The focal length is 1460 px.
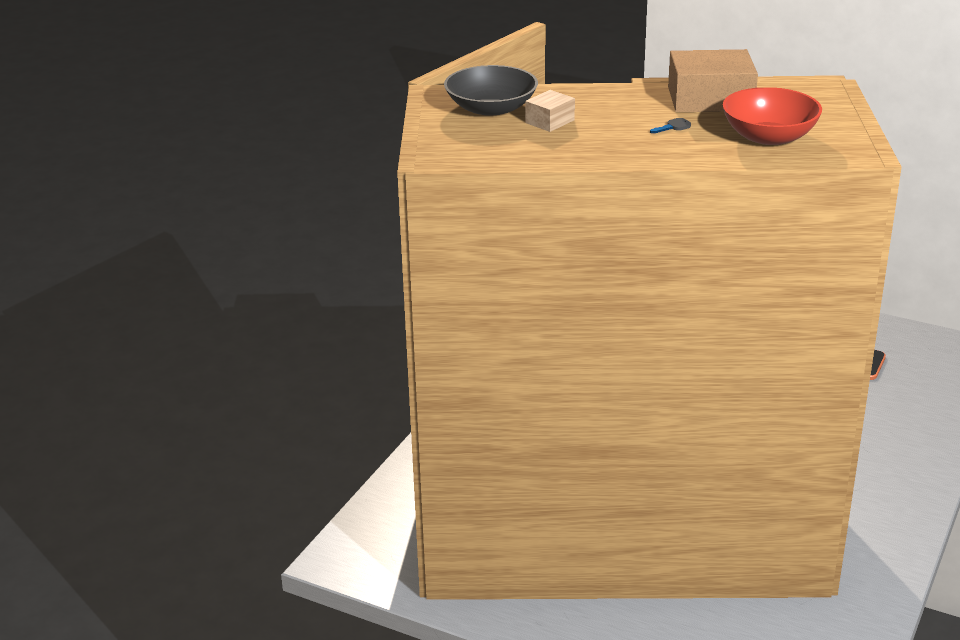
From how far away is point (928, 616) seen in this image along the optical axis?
2.883m

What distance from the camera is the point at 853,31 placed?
2.404m

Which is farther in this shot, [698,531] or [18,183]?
[18,183]

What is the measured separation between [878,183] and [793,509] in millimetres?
418

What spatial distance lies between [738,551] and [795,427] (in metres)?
0.185

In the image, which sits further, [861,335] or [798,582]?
[798,582]

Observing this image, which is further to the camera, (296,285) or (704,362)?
(296,285)

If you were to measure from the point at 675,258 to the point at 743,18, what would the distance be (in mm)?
1107

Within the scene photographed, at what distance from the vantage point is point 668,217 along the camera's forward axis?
147.5cm

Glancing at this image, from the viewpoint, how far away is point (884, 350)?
2196 mm

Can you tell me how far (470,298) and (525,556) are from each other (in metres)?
0.359

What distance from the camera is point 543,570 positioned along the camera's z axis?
67.93 inches

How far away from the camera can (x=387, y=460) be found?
1986mm

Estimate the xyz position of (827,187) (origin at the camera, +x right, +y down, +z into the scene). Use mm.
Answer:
(347, -132, 1455)

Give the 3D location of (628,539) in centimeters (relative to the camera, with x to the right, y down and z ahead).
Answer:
(17.3, 25.6, 169.9)

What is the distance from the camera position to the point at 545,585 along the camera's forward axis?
1738 millimetres

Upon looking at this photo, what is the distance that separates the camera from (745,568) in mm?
1720
